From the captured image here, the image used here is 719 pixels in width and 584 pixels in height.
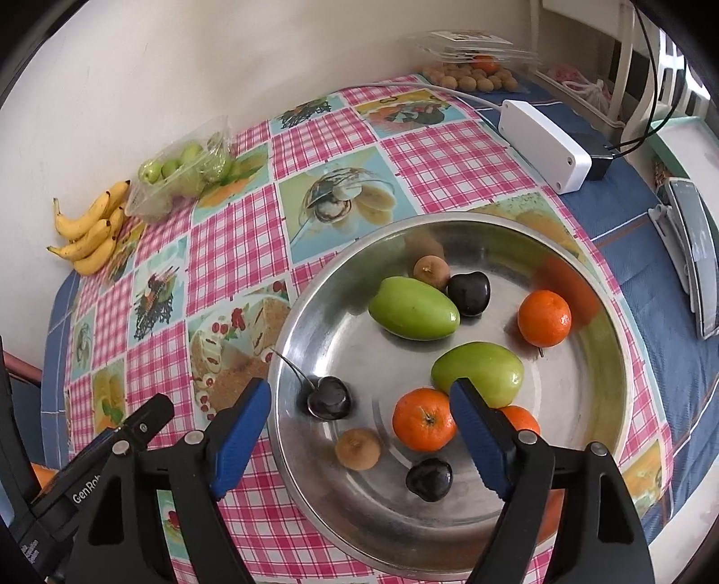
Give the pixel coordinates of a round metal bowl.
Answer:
(614, 341)

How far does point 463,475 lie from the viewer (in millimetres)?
142

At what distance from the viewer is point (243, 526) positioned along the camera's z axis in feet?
0.505

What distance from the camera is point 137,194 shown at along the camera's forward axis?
0.281 meters

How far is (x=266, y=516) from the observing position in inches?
6.11

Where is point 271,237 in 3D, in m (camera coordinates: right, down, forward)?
(-0.083, -0.069, 0.249)

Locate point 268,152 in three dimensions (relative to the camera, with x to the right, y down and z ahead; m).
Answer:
(-0.120, -0.212, 0.315)

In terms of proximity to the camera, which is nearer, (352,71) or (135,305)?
(135,305)

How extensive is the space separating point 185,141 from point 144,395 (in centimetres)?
37.9

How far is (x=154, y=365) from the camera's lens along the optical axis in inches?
9.07

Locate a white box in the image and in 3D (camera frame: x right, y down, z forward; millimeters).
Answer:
(545,143), at (177, -157, 180)

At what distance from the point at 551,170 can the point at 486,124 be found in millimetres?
107

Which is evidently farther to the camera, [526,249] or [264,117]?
[264,117]

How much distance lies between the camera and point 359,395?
0.177 meters

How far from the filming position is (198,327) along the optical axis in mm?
230

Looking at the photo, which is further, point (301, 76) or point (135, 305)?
point (301, 76)

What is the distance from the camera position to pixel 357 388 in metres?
0.179

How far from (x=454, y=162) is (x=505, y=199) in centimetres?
6.5

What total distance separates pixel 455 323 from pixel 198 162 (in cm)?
33.3
